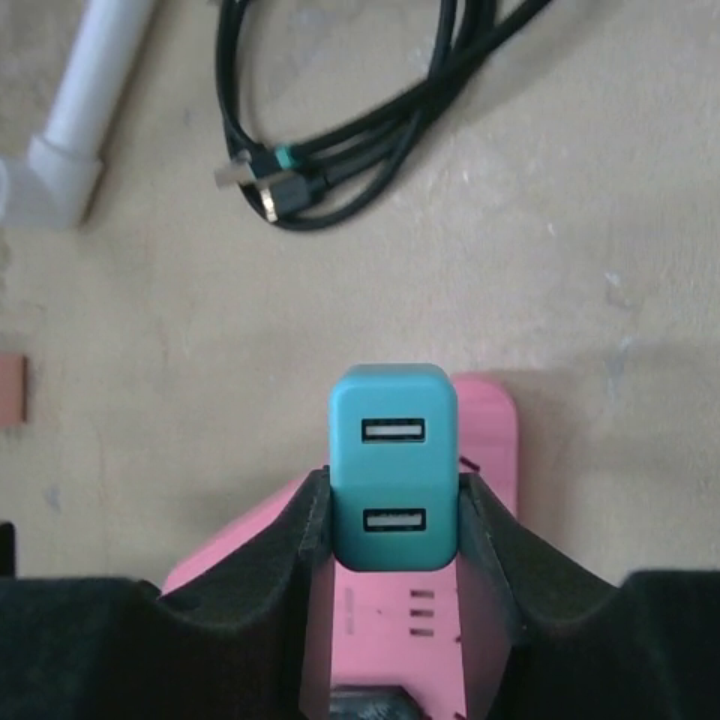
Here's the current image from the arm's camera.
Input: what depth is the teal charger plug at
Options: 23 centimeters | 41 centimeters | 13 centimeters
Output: 13 centimeters
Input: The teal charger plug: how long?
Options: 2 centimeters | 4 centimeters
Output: 4 centimeters
